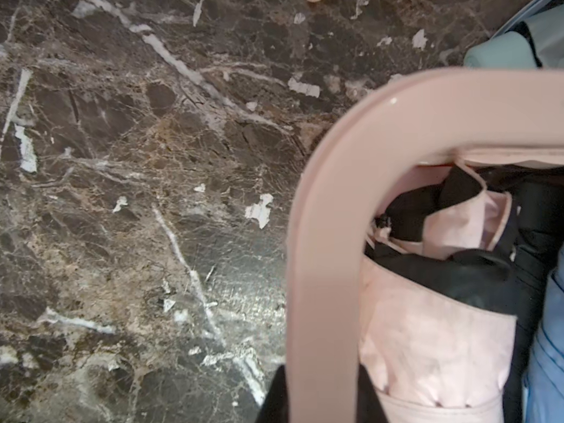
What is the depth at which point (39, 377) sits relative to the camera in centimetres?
24.6

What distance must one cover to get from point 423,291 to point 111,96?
189 mm

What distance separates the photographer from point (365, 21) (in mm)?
188

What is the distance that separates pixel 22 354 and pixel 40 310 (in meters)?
0.029

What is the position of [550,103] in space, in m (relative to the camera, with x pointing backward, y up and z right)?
(-0.055, 0.017, 0.045)

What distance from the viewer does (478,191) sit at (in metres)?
0.132

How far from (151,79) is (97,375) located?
16.8 cm

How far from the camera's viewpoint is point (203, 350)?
0.761ft

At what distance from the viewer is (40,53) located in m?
0.212

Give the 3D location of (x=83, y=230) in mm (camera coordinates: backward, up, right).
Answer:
(-227, -9, -113)

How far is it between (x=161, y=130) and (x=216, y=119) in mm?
31

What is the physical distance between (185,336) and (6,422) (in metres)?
0.123

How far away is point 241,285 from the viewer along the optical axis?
222 mm

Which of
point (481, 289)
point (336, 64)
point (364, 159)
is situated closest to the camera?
point (364, 159)

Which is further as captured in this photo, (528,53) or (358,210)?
(528,53)

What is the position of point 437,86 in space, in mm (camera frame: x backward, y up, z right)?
(-56, 19, 26)

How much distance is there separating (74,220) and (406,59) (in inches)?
8.19

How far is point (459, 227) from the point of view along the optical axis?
0.137m

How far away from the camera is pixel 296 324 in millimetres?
66

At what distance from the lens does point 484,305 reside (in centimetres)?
13.4

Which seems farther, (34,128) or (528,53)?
(34,128)

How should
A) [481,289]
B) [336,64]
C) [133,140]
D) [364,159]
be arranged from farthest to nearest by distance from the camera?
1. [133,140]
2. [336,64]
3. [481,289]
4. [364,159]
